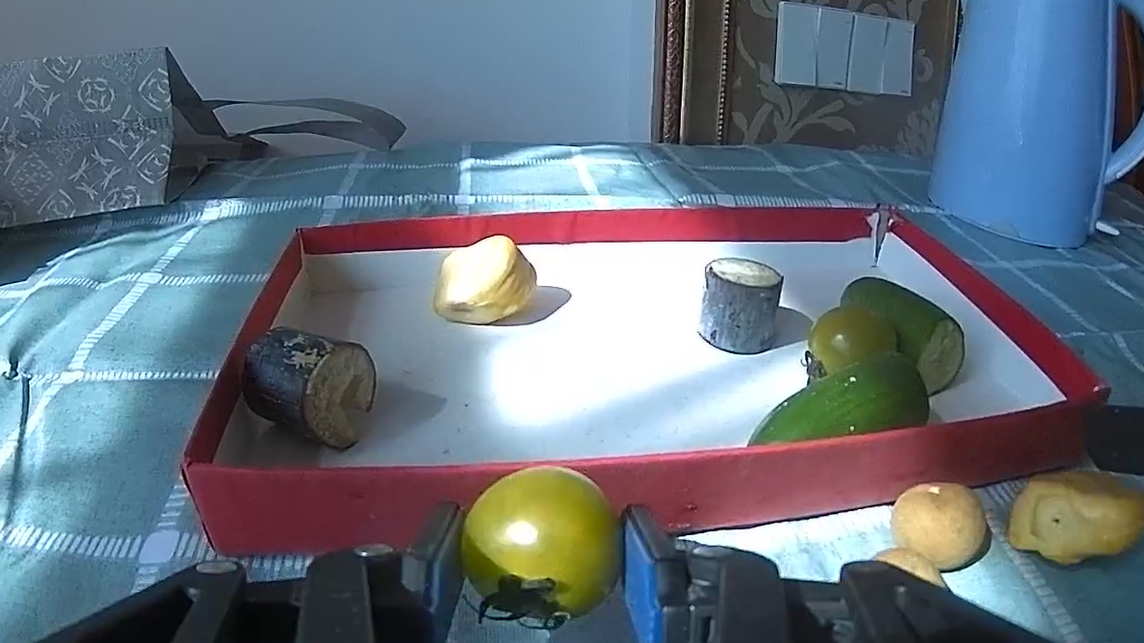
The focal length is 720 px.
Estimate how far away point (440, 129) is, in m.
0.750
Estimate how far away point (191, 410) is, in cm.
25.6
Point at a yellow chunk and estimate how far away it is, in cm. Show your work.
Position in the image: (484, 281)
Opposite edges: (433, 303), (530, 264)
Apparent span = √((530 − 433)² + (303 − 264)²) = 105 px
Actual span ≈ 4.5 cm
Depth = focal length × actual span ÷ apparent span = 720 × 4.5 ÷ 105 = 30.9 cm
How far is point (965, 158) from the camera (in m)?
0.479
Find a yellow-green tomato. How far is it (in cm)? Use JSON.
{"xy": [542, 543], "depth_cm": 12.7}
